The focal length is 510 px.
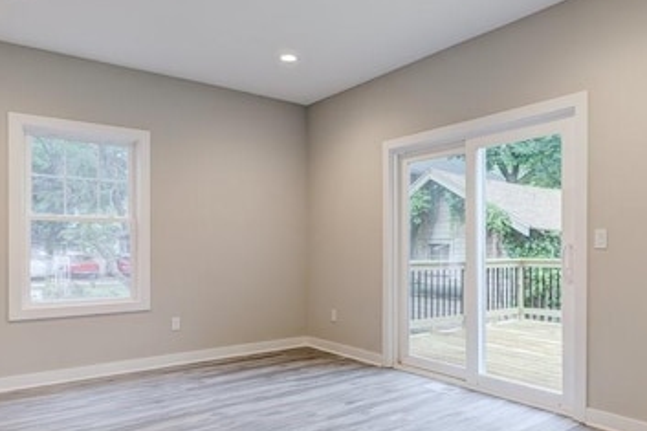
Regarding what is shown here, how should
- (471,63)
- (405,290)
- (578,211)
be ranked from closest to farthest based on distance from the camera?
(578,211)
(471,63)
(405,290)

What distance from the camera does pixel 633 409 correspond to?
2.82 meters

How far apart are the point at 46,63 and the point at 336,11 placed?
255 centimetres

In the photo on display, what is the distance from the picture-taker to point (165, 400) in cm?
384

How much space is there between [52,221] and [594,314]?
14.2 ft

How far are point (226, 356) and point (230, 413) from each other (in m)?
1.80

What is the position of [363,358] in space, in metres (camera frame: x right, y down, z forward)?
(0.42, 1.43, 5.02)

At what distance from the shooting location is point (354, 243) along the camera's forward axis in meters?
5.22

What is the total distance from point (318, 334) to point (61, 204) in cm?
280

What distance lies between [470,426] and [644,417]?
1.02m

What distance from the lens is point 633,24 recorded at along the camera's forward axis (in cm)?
295

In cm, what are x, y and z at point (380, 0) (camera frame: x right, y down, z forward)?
(39, -140, 345)

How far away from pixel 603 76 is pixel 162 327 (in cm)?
422

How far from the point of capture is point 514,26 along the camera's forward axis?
3.67 meters

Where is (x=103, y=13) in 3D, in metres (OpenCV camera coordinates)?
(-1.48, -1.37, 3.81)

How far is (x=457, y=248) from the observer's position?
4.27 meters

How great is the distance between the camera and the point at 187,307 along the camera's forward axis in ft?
16.8

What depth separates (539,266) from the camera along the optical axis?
360 centimetres

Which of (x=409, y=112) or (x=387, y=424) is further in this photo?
(x=409, y=112)

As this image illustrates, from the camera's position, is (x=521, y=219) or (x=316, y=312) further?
(x=316, y=312)

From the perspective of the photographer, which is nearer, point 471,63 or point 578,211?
point 578,211

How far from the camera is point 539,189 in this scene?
3.55 meters

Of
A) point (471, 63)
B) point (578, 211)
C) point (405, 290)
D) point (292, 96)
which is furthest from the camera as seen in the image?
point (292, 96)
